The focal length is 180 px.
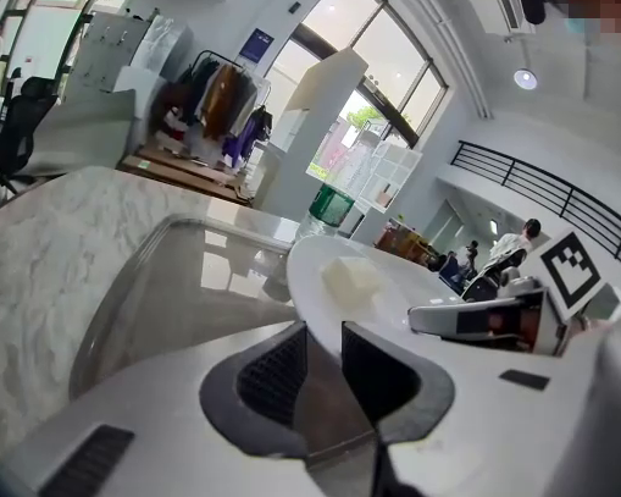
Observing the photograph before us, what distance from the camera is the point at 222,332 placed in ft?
0.447

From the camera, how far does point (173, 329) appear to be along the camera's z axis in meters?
0.116

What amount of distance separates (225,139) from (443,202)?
601.0 cm

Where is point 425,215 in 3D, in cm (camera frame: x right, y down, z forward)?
(342.3, -93.6, 484.3)

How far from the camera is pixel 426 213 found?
4810 millimetres

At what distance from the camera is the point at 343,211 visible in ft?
0.942

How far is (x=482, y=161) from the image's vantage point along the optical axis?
127.45 inches

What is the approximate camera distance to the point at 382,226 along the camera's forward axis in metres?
2.939

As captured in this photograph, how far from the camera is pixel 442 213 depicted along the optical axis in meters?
5.159

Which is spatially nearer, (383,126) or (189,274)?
(189,274)

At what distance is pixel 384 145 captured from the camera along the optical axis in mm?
2957

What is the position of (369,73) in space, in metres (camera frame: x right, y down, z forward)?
(1.062, -3.257, 2.456)

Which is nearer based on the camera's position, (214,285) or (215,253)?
(214,285)

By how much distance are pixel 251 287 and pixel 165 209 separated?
16.3cm

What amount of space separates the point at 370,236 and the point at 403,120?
9.195ft

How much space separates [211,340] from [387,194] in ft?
10.582

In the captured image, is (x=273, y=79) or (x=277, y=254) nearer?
(x=277, y=254)

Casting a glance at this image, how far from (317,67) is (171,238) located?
7.369 feet

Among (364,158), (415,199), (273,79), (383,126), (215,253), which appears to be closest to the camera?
(215,253)

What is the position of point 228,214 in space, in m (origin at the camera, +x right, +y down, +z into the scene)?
(-0.137, -0.055, 0.290)

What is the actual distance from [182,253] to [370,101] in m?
4.025

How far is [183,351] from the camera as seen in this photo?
4.25 inches

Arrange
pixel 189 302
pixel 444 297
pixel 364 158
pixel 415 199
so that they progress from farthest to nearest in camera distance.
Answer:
pixel 415 199
pixel 444 297
pixel 364 158
pixel 189 302
